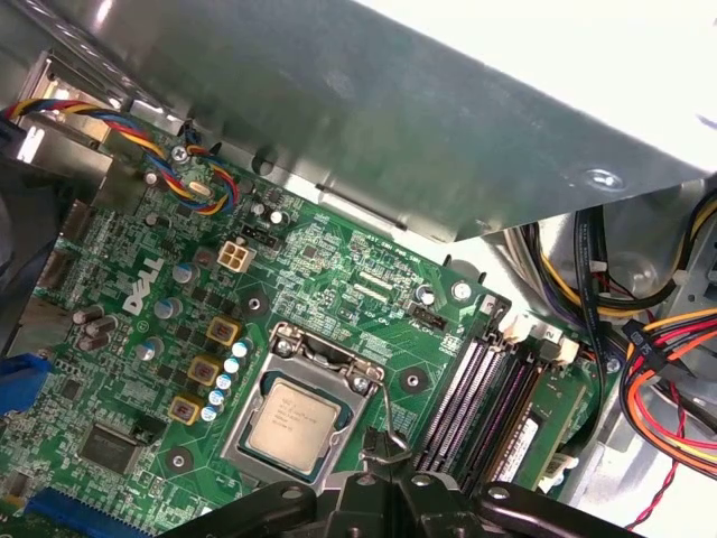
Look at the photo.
What is the Euclidean distance between the spot at (692, 212) and the spot at (222, 256)?
1) 14 cm
2) 20 cm
2
the spot at (388, 446) vs the spot at (387, 283), which is further away
1) the spot at (388, 446)
2) the spot at (387, 283)
2
If you measured straight from the spot at (663, 108) to the spot at (388, 446) with a ruler, what would you get?
1) 20 cm
2) 4 cm
3) 12 cm
4) 7 cm
3
How much greater is the camera distance to the spot at (692, 212) than to the spot at (243, 91)?
1) 8 cm
2) 13 cm
3) 5 cm
1
Work out how far the spot at (558, 321) is from the spot at (243, 91).
1) 16 cm
2) 40 cm
3) 25 cm
4) 63 cm
1
Depth to the spot at (663, 108), please.
1) 5 cm
2) 8 cm
1
